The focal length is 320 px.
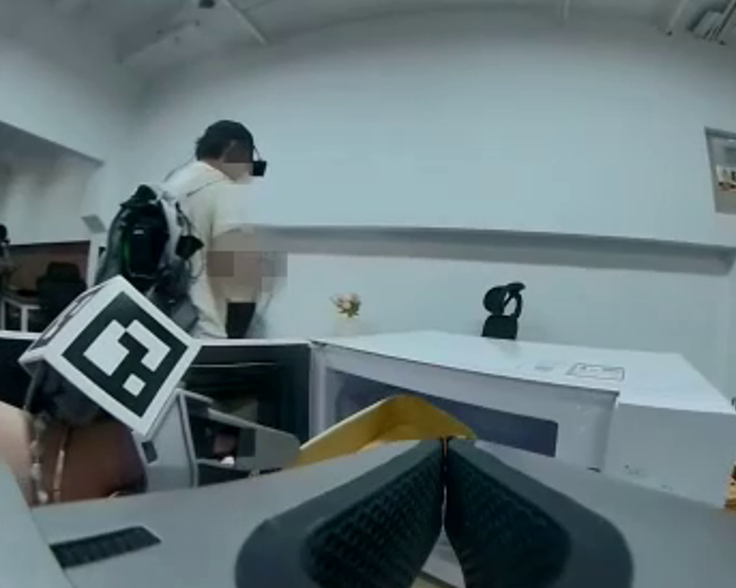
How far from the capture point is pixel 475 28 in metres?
1.713

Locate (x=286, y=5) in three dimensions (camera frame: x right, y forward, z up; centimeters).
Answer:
(-72.5, 193.4, 209.3)

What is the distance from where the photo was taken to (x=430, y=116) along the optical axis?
5.965 ft

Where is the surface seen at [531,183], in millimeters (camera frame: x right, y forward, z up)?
(903, 1601, 630)

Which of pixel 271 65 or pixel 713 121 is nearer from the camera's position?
pixel 713 121

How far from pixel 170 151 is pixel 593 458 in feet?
11.251

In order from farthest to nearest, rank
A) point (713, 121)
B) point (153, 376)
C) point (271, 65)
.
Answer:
point (271, 65), point (713, 121), point (153, 376)

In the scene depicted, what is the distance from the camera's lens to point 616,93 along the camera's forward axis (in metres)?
1.386

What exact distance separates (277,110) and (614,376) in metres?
2.621

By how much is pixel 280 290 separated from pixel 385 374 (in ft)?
6.721

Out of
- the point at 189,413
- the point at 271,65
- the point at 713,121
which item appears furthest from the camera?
the point at 271,65

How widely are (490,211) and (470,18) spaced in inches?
57.39

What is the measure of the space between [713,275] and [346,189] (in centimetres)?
239.9

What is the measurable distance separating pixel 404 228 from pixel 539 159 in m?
0.899

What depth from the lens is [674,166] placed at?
4.162 ft

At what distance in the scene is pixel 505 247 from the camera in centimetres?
175.6

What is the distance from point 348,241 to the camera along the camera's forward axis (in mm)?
2111

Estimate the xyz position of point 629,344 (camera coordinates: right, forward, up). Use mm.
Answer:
(1492, 1479, -326)

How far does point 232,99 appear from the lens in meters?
2.408

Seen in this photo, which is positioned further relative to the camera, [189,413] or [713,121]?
[713,121]

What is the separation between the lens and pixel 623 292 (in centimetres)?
149.5

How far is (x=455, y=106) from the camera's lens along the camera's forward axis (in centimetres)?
176.0

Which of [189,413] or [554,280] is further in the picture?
[554,280]
